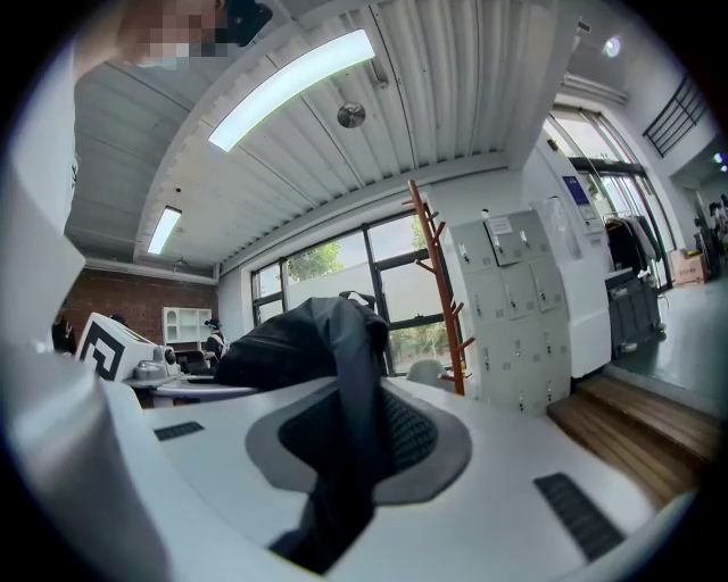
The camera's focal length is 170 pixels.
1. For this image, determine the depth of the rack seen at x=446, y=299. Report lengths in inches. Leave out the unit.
22.5
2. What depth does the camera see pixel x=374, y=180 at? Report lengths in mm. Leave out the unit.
2048
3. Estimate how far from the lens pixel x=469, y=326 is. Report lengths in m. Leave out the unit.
1.403
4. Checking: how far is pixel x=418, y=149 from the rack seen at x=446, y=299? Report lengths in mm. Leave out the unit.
2039
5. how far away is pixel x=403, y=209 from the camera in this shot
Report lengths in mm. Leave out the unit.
2302
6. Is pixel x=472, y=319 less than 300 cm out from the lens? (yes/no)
yes
